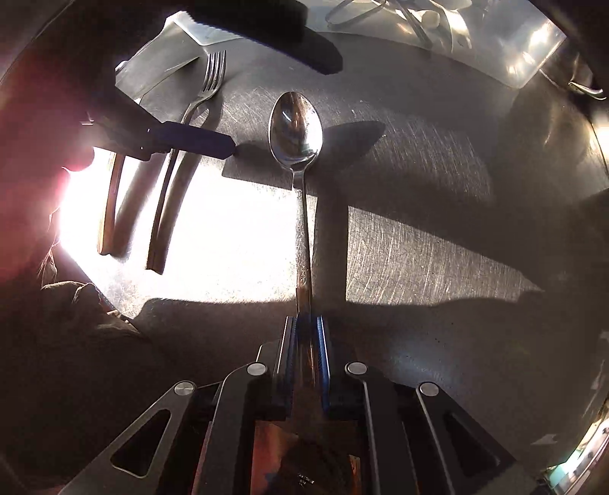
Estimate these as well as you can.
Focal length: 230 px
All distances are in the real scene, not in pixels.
point (x=114, y=262) to point (x=351, y=409) straight line - 29.9 cm
the wooden-handled knife at (x=110, y=213) to point (x=247, y=87) depth separation - 4.1 cm
3D dist point (x=353, y=151) to the wooden-handled knife at (x=110, y=213) - 28.6 cm
